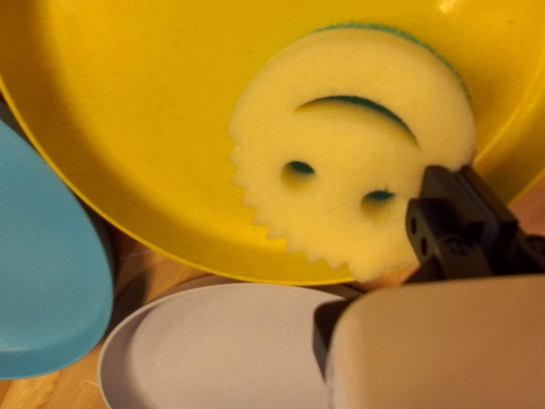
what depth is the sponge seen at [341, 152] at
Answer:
6.1 in
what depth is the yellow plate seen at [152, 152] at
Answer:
8.3 in
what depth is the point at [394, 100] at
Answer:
5.5 in
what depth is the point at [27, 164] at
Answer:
8.8 in
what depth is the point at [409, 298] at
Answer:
3.0 in
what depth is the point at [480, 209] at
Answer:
4.7 in
